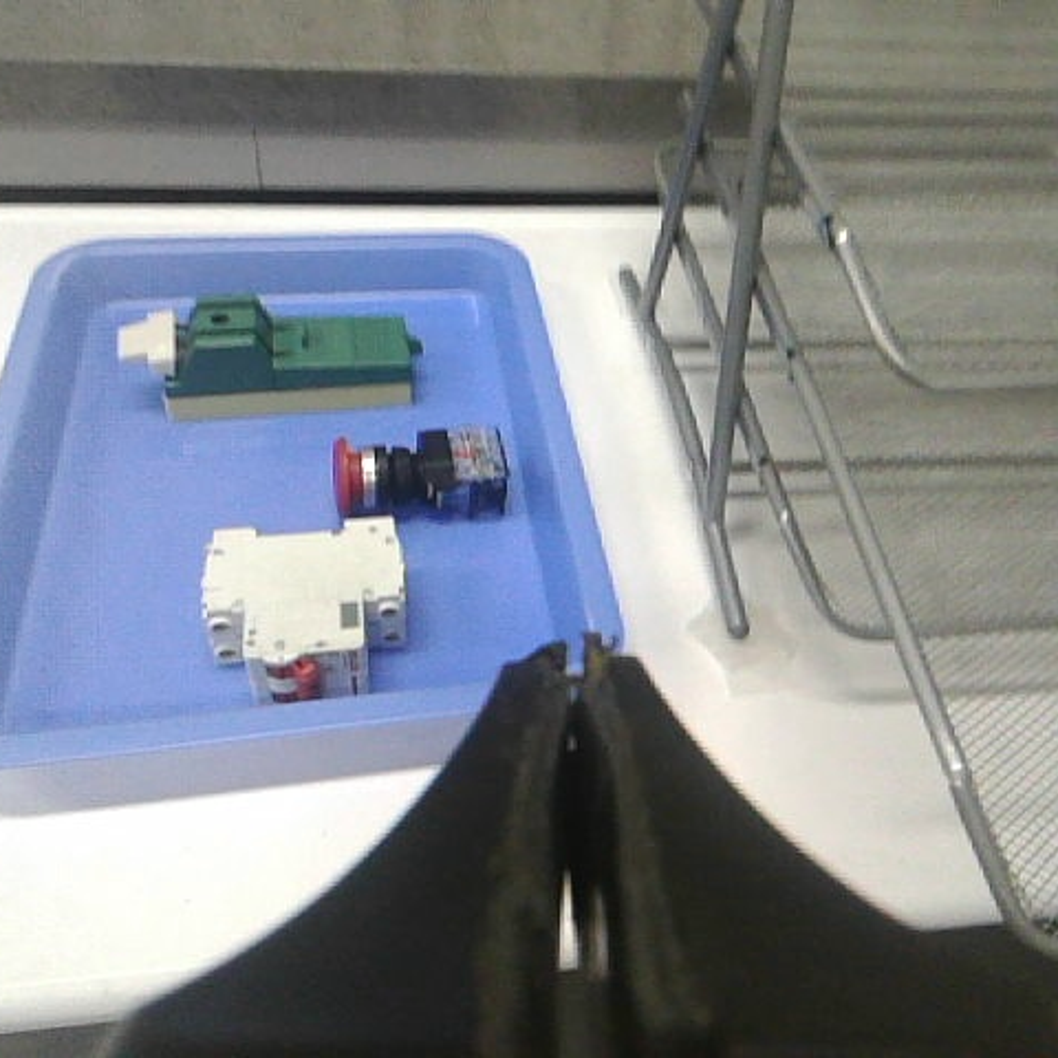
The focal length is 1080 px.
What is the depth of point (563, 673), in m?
0.12
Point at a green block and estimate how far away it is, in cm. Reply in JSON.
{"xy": [292, 360], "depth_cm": 51.9}
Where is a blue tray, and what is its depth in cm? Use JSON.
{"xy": [84, 375], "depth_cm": 54.1}
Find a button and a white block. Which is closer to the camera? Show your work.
Button: at (424, 468), depth ~ 47.9 cm
White block: at (305, 607), depth ~ 41.0 cm
Compare the depths: 41.0 < 47.9
Closer to the camera: white block
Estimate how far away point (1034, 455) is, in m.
0.56
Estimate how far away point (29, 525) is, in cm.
46.4
